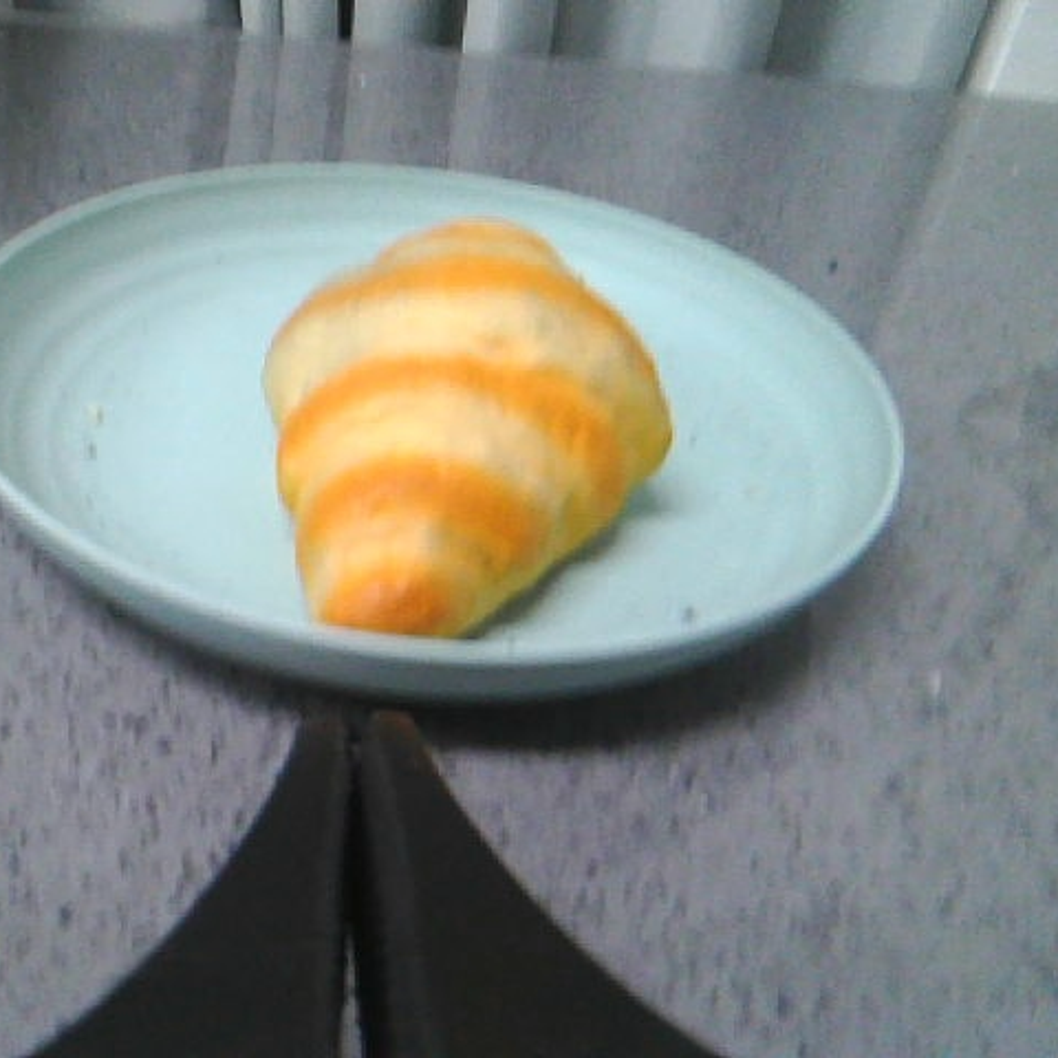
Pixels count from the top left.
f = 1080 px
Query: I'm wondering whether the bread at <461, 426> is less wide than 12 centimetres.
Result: yes
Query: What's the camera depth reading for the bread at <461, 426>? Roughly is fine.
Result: Somewhere near 19 centimetres.
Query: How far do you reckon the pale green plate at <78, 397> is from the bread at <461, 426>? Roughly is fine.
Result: Just about 10 centimetres.
